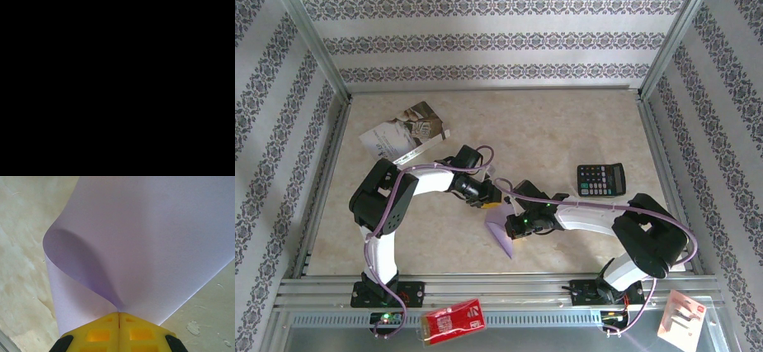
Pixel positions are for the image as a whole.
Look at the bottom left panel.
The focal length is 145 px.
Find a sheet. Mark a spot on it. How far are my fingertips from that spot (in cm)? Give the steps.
Where the fingertips would meet: at (118, 319), depth ≈ 9.3 cm
Sheet: at (154, 242), depth ≈ 8.1 cm
Ahead = object depth - fingertip depth = 8.1 - 9.3 = -1.2 cm
Right of the fingertips ≈ 2.0 cm
Down from the fingertips ≈ -4.8 cm
Total distance = sqrt(ahead^2 + right^2 + down^2) = sqrt((-1.2)^2 + 2.0^2 + (-4.8)^2) = 5.3 cm
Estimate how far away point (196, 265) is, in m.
0.073
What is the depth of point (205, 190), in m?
0.066
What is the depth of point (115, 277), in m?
0.096
